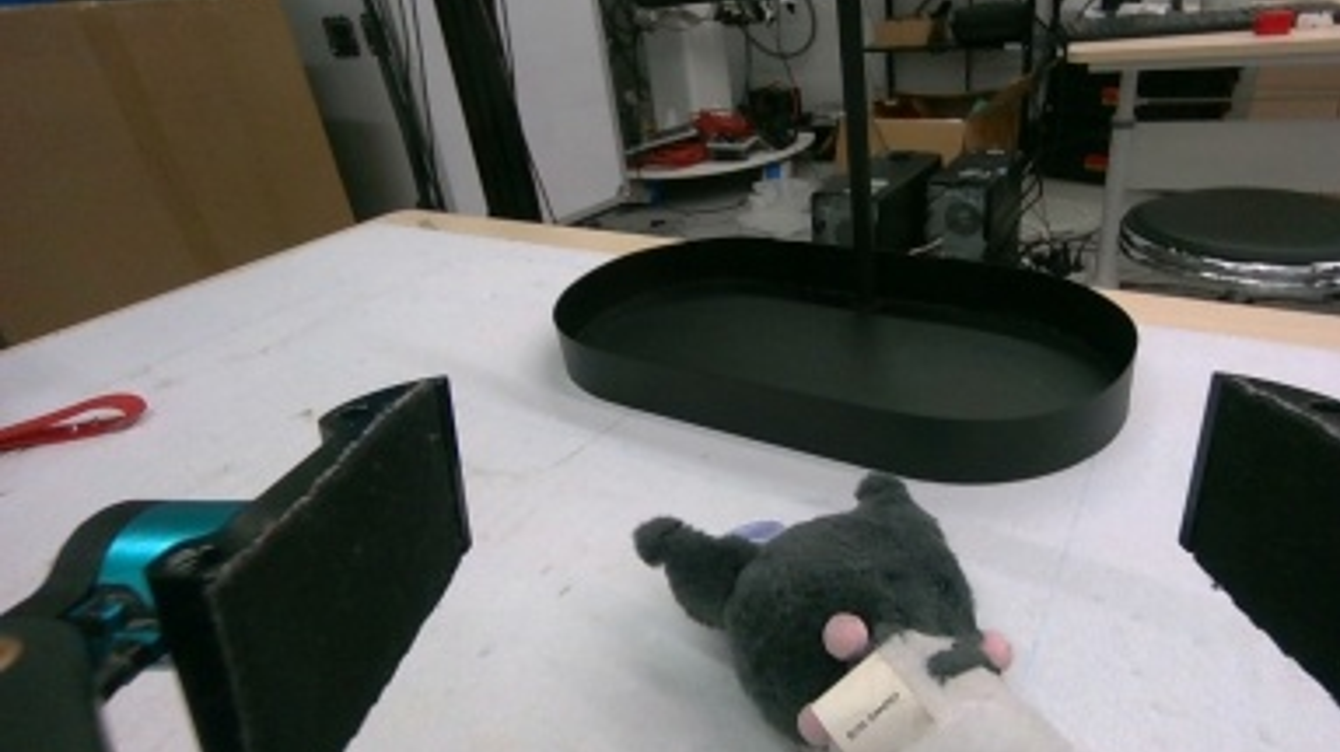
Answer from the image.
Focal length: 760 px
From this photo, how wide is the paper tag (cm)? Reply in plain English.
Around 1.7 cm, I'd say.

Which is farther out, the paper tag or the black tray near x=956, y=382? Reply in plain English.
It's the black tray.

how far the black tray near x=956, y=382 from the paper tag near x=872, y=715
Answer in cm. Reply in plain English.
About 23.7 cm.

